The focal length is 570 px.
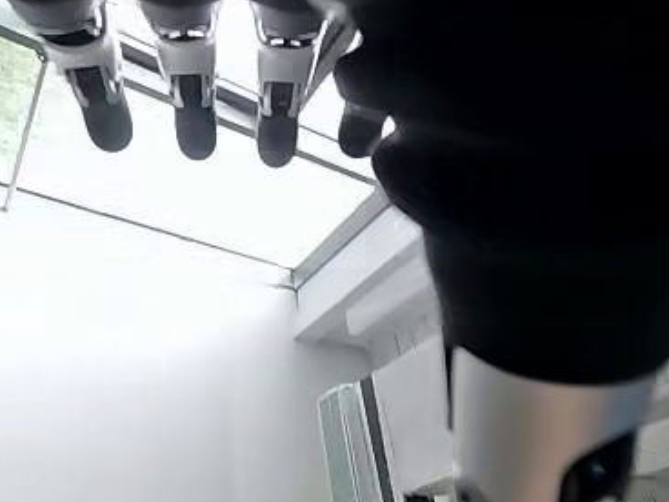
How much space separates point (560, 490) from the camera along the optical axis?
0.073 metres

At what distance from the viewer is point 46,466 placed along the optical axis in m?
1.638

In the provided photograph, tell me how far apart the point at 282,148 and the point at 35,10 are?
0.096m

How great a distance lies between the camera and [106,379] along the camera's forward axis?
1889 millimetres

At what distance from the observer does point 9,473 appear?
5.186 ft

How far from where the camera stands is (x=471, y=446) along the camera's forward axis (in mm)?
78

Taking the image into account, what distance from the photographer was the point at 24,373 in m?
1.778

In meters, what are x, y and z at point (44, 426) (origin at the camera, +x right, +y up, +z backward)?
(-0.927, -0.562, -1.707)

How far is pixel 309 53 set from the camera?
14.5 centimetres

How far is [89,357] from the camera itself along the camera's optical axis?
1911 millimetres

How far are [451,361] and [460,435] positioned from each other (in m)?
0.012

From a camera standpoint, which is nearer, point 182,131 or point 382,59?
point 382,59

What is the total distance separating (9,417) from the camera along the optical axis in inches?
66.05

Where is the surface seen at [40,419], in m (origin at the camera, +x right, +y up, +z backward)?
(-0.943, -0.541, -1.716)

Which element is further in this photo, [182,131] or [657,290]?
[182,131]

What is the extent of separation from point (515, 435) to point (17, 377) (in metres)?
2.042

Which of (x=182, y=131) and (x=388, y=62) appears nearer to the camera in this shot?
(x=388, y=62)

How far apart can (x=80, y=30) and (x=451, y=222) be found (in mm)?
89

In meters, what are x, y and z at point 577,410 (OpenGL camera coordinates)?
(0.028, -0.019, -0.067)
